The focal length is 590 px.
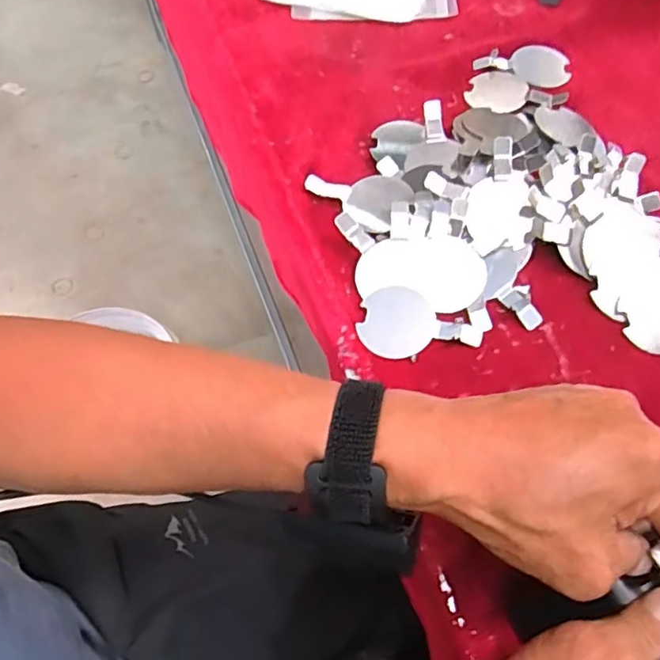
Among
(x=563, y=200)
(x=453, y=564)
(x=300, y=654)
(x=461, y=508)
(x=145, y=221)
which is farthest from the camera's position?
(x=145, y=221)

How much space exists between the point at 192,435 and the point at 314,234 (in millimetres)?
237

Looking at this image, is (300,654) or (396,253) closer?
(300,654)

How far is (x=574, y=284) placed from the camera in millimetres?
426

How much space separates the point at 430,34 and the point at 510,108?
12.3 centimetres

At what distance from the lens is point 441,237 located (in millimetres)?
438

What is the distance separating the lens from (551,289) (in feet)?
1.393

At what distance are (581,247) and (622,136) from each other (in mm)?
140

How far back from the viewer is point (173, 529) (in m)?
0.421

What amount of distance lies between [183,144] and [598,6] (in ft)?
3.582

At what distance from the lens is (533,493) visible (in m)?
0.243

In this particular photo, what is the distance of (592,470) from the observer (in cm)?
24.4

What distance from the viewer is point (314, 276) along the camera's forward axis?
437 mm

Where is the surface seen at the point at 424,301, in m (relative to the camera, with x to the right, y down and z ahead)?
(0.067, -0.020, 0.421)

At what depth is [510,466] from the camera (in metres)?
0.248

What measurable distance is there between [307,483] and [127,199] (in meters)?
1.356

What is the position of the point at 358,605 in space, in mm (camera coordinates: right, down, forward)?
(19, 179, 379)

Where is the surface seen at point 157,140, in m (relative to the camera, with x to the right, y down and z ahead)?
(-0.435, -0.476, 1.520)

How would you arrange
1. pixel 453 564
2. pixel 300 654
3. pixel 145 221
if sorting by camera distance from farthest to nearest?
pixel 145 221
pixel 300 654
pixel 453 564

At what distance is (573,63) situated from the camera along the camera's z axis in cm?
54.8

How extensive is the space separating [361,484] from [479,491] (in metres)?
0.050

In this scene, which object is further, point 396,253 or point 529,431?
point 396,253
